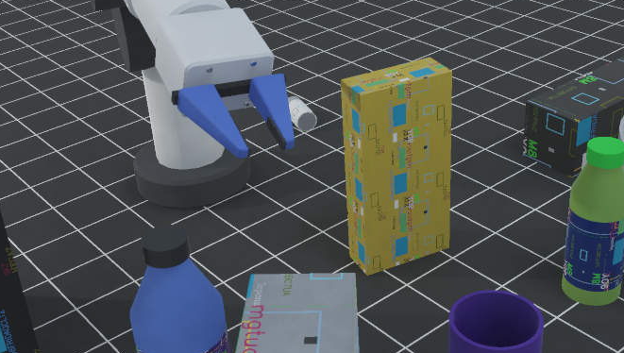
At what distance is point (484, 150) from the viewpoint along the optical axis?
1.014 m

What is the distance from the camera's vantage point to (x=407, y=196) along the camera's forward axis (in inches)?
31.63

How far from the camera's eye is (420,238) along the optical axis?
2.733ft

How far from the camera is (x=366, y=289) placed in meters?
0.809

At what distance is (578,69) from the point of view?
118.7cm

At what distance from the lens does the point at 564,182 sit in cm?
94.4

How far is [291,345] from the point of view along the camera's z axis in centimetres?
51.4

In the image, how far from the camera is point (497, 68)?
1206 mm

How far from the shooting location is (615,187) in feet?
2.352

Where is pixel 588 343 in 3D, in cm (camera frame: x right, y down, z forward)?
(22.5, 13.5, 72.9)
